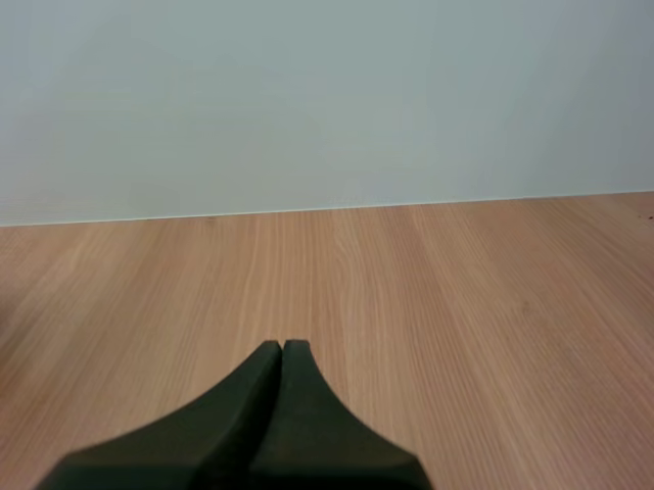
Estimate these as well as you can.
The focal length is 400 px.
> What's the 3D distance the spot at x=555, y=371 to the spot at x=92, y=287? Roughly is fine. Tell me briefly.
roughly 368 millimetres
> What's the depth of the spot at x=486, y=67 in this frame? Roughly is fine. Tell me briefly.
About 357 millimetres from the camera.
> Tell me the distance from the viewpoint to the spot at x=178, y=262. Roughly is fine. Answer in a sentence.
It's about 370 millimetres away.
